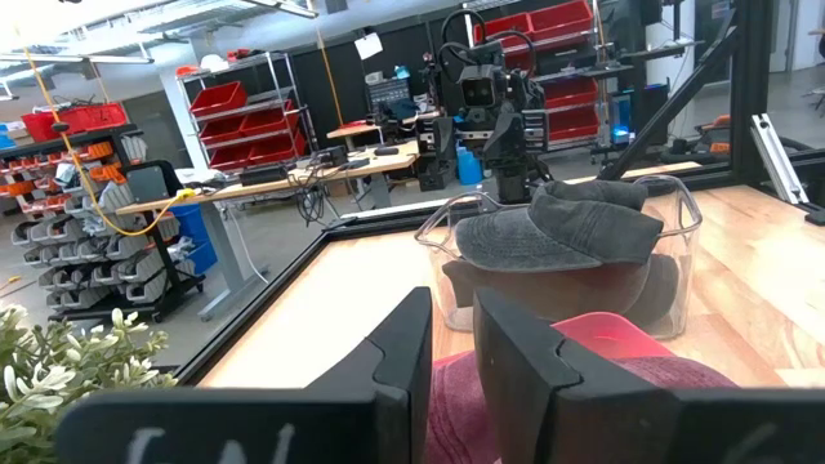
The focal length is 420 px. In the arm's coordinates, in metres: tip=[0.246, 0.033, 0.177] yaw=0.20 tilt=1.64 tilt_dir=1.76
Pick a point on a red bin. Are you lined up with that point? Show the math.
Red bin: at (609, 335)
Going straight down, the gripper lands: below the picture
Error right in the picture ≈ 0.106 m
Error up in the picture ≈ 0.165 m
Picture right, in the arm's axes = (cos(yaw), sin(yaw)) = (cos(0.20), sin(0.20)) = (0.980, 0.199)
Picture up, in the arm's axes = (-sin(yaw), cos(yaw)) = (-0.199, 0.980)
Move = error right × picture right + error up × picture up = 0.106 × (0.980, 0.199) + 0.165 × (-0.199, 0.980) = (0.071, 0.183) m
Goal = tip + move = (0.246, 0.033) + (0.071, 0.183) = (0.317, 0.216) m
Length of the move = √(0.071² + 0.183²) = 0.196 m
Lined up (within 0.02 m)? 0.196 ≥ 0.02, so no
